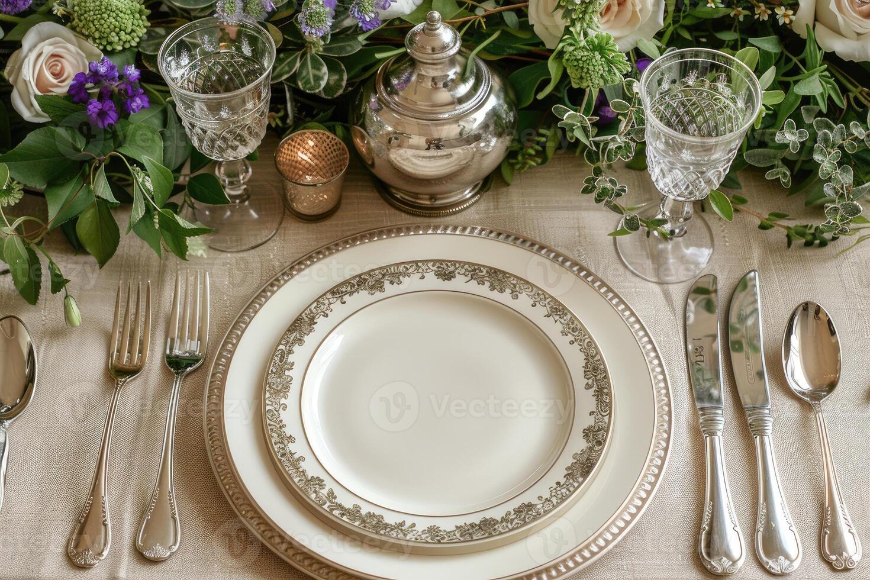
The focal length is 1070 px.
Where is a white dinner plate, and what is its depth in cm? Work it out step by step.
Pixel: (436, 406)
Endpoints: (266, 403), (611, 409)
Apparent size = sqrt((611 - 266)^2 + (409 - 403)^2) = 345 px
Actual size: about 23.7 cm
Depth = focal length * actual size / apparent size = 1070 * 23.7 / 345 = 73.5 cm
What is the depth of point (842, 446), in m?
0.72
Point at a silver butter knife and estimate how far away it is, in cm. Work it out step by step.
Pixel: (712, 425)
Endpoints: (699, 279), (722, 574)
Apparent size = sqrt((722 - 699)^2 + (574 - 279)^2) = 296 px
Actual size: about 20.0 cm
Depth = focal length * actual size / apparent size = 1070 * 20.0 / 296 = 72.3 cm
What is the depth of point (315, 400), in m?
0.74
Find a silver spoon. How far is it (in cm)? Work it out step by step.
Pixel: (814, 388)
Endpoints: (805, 302), (845, 568)
Apparent size = sqrt((845 - 805)^2 + (568 - 302)^2) = 269 px
Actual size: about 18.8 cm
Depth = focal length * actual size / apparent size = 1070 * 18.8 / 269 = 74.8 cm
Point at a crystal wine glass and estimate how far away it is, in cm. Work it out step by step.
Pixel: (688, 153)
Endpoints: (659, 282), (712, 50)
Apparent size = sqrt((712 - 659)^2 + (282 - 50)^2) = 238 px
Actual size: about 17.1 cm
Depth = focal length * actual size / apparent size = 1070 * 17.1 / 238 = 76.9 cm
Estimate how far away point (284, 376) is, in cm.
73.8
